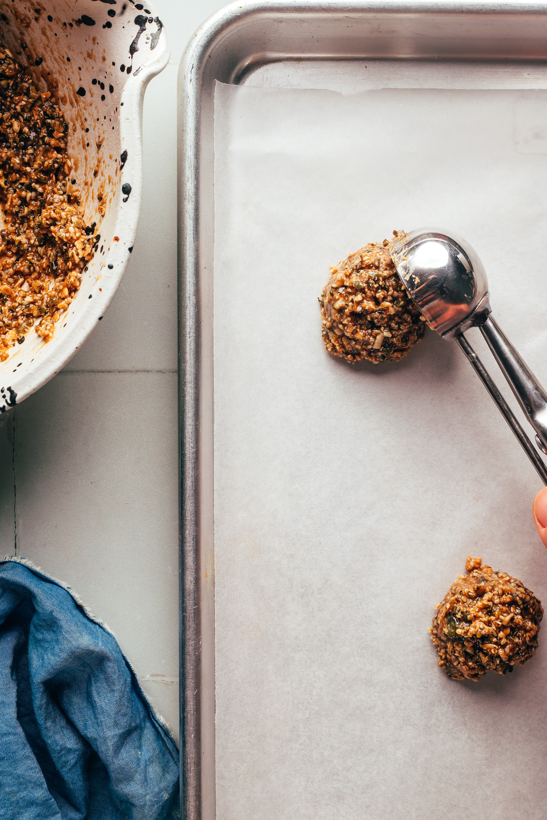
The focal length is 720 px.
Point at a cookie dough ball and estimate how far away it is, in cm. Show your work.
Position in the image: (368, 308)
Edge pixels: (358, 251), (380, 361)
Span in the image = √((380 − 358)² + (361 − 251)²) = 112 px
Real span ≈ 4.7 cm
Depth = focal length × real span ÷ span in the image = 720 × 4.7 ÷ 112 = 30.2 cm
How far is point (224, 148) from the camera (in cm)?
31.8
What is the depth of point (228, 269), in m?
0.32
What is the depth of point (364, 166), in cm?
32.0
